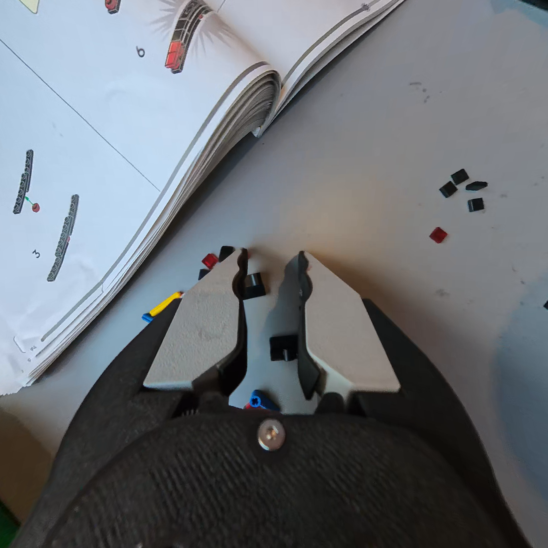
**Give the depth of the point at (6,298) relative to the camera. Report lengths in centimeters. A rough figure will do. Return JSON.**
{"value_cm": 15}

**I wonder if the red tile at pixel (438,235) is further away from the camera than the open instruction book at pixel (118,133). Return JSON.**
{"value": true}

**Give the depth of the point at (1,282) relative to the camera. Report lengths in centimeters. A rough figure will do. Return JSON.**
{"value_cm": 15}

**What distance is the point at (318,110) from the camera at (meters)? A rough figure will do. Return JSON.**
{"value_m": 0.16}

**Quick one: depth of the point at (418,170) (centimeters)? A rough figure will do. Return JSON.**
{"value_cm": 16}

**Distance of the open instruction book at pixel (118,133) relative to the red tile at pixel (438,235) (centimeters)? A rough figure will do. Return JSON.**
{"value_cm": 20}

